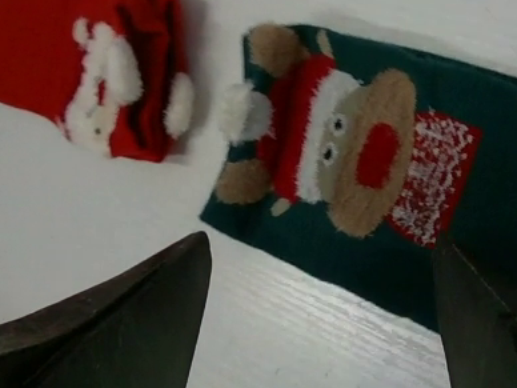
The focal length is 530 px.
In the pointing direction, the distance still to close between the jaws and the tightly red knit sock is 12.6 centimeters.
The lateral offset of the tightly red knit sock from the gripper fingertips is 12.0 centimeters left.
